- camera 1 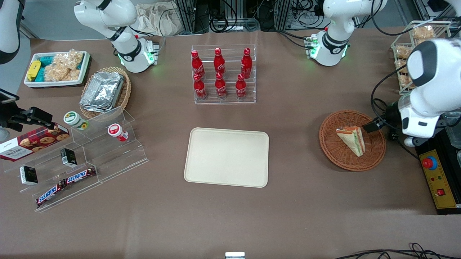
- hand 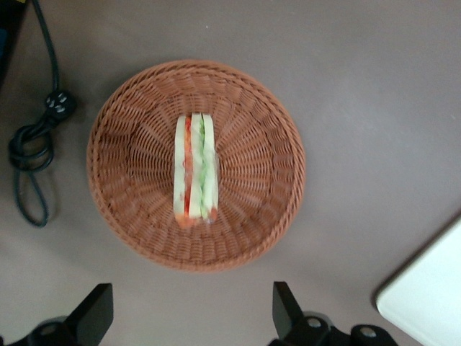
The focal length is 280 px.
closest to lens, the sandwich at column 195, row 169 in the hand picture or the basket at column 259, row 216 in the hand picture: sandwich
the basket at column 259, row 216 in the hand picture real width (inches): 11.4
